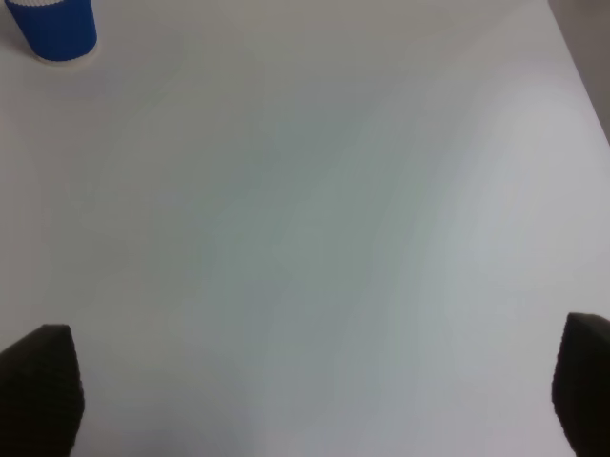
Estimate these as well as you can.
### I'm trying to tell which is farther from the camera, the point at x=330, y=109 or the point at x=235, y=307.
the point at x=330, y=109

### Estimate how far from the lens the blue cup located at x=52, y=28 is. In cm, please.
~50.3 centimetres

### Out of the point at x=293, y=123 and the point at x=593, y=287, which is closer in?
the point at x=593, y=287

